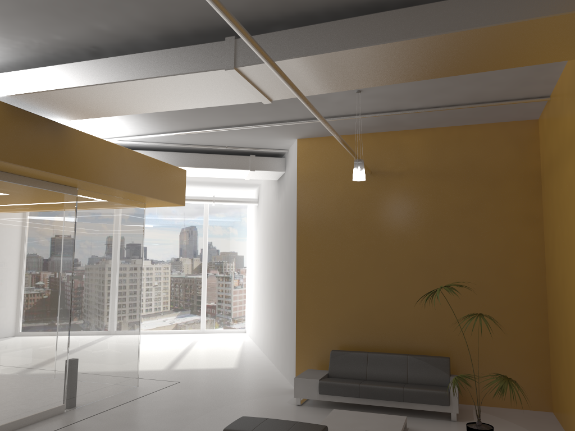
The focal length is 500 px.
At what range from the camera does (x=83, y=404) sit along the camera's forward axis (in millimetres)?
7548

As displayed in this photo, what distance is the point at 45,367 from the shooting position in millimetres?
6903

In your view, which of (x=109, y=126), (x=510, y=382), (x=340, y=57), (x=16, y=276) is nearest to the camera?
(x=340, y=57)

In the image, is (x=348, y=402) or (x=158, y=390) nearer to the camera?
(x=348, y=402)

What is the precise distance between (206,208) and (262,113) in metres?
9.43

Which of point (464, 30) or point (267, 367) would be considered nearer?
point (464, 30)

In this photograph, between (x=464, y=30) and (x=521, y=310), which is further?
(x=521, y=310)

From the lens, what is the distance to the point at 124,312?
8536mm

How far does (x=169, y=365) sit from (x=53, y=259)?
4673 millimetres

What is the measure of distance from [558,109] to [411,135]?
8.50 feet

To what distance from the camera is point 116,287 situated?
27.4 ft

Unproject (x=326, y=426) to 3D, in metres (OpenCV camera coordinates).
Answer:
(0.42, 2.27, 5.34)

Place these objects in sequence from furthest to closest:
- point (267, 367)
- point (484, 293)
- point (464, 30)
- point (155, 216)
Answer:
point (155, 216) → point (267, 367) → point (484, 293) → point (464, 30)

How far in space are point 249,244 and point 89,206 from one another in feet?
29.4

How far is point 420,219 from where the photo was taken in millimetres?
8356

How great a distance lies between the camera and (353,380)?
25.0ft

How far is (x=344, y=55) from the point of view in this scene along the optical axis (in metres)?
4.59

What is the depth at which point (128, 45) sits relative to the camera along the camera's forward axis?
5446mm

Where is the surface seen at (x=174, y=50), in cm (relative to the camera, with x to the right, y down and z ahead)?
(-115, -168, 507)

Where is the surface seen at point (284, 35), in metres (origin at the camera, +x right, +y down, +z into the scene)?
(-0.02, -1.69, 4.68)

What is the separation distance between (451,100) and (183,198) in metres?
5.12

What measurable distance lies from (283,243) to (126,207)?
3.27 m

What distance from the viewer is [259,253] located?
1396 cm
